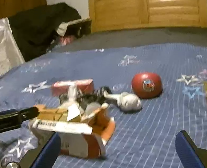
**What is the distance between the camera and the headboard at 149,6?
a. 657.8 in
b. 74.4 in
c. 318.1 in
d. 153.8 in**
b

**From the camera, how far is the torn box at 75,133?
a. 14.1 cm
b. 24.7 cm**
b

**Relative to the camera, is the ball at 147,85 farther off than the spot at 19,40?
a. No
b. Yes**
a

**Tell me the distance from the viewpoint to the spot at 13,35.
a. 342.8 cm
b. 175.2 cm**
b

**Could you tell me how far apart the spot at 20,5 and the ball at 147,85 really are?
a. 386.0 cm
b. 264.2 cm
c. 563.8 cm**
b

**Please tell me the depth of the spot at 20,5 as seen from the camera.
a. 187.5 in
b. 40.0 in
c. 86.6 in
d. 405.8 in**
c

